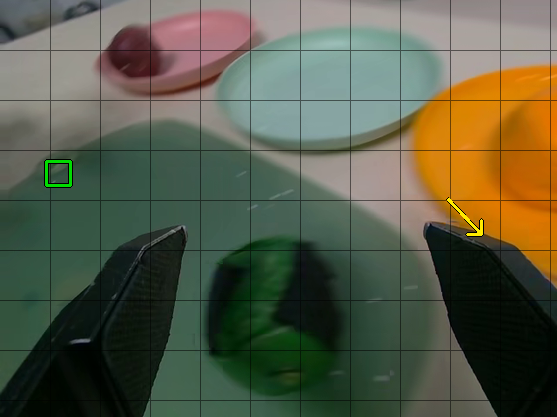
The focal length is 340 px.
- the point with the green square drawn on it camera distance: 11.5 inches.
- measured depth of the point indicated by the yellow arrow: 3.2 inches.
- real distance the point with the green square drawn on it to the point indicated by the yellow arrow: 12.5 inches.
